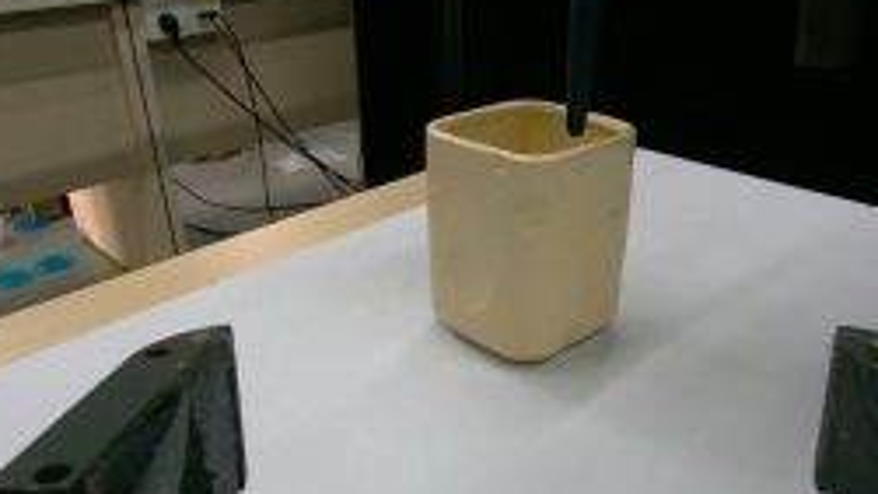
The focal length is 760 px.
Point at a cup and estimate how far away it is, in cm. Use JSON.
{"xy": [526, 183], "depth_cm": 33.3}
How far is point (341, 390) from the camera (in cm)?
36.6
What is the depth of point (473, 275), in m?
0.370
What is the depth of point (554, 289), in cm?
36.3
